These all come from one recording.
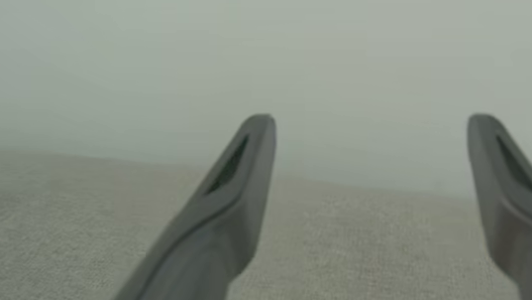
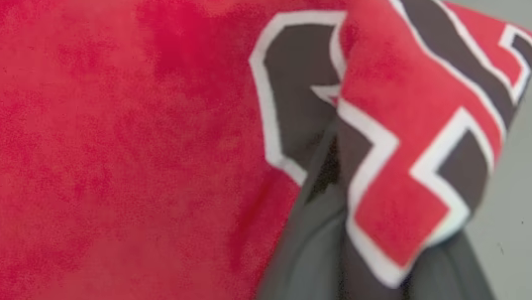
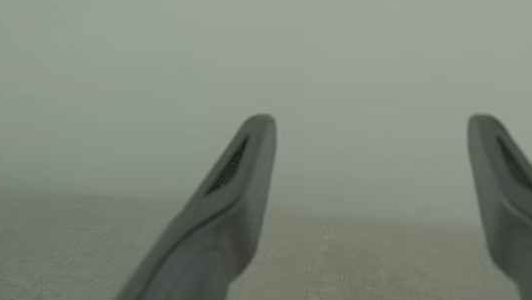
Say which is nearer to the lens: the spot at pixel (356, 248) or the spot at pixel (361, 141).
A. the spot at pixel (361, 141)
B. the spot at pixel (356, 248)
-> B. the spot at pixel (356, 248)
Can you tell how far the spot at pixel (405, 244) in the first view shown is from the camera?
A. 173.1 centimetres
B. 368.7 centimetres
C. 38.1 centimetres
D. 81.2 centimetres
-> C. 38.1 centimetres
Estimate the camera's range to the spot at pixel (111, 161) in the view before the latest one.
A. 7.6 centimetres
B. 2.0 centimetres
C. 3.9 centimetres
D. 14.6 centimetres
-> D. 14.6 centimetres
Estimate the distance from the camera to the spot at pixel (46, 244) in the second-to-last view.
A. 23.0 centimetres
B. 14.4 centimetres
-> B. 14.4 centimetres
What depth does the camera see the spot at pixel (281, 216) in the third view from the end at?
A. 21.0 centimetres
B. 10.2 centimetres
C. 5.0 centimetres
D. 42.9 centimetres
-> D. 42.9 centimetres
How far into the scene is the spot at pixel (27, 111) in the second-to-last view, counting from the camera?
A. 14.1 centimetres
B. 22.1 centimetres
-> A. 14.1 centimetres
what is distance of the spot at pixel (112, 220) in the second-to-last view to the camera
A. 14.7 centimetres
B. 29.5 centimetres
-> A. 14.7 centimetres
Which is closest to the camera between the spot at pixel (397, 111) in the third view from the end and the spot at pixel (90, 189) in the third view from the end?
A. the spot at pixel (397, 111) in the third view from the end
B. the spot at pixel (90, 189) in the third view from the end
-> B. the spot at pixel (90, 189) in the third view from the end
